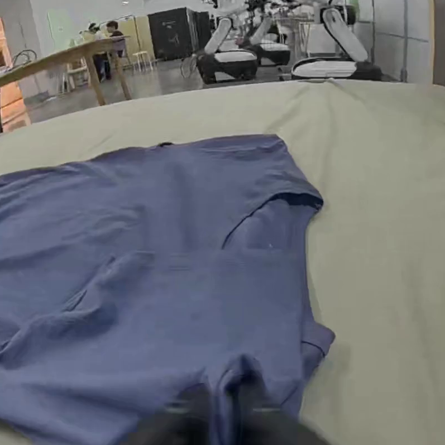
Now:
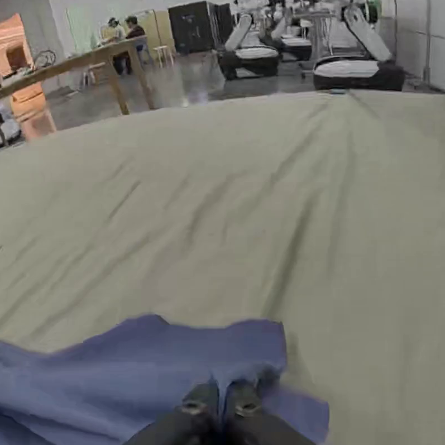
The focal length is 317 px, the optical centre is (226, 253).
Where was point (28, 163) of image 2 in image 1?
[6, 151]
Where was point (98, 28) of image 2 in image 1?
[78, 33]
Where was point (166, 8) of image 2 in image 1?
[146, 14]
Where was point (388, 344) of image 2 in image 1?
[390, 277]
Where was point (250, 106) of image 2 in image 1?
[230, 93]
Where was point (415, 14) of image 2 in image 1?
[392, 18]
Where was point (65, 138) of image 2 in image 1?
[43, 127]
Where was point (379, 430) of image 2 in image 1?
[395, 364]
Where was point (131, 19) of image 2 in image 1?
[111, 24]
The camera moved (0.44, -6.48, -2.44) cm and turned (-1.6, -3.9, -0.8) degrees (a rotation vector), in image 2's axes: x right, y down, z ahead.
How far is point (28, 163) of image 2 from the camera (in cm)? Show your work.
Match in image 1: (6, 151)
Lens distortion: too large to triangulate
Depth by eye ≈ 87.5 cm
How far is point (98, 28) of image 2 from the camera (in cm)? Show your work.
Match in image 1: (78, 33)
Lens distortion: too large to triangulate
Depth by eye ≈ 606.1 cm
